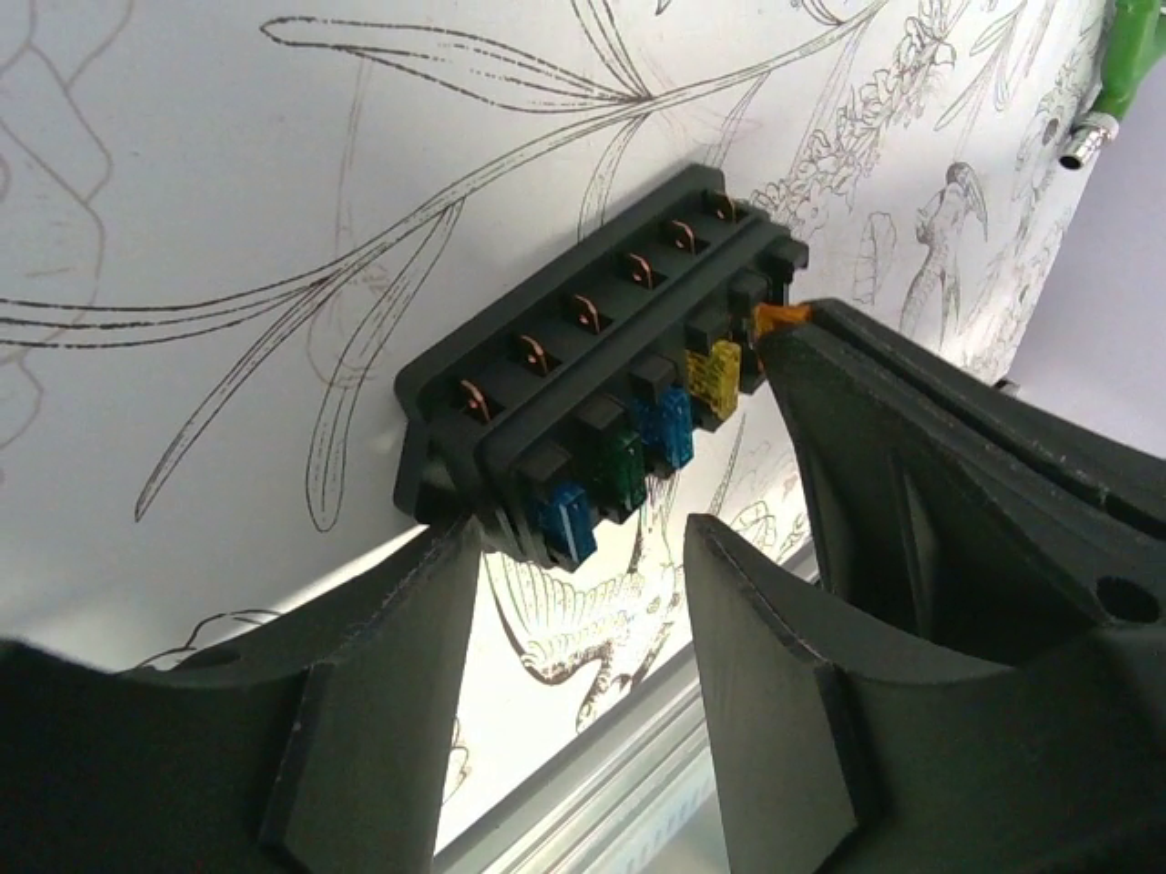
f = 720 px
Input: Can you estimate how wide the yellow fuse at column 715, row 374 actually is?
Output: About 0.4 inches
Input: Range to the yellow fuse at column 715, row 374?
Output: About 6.1 inches
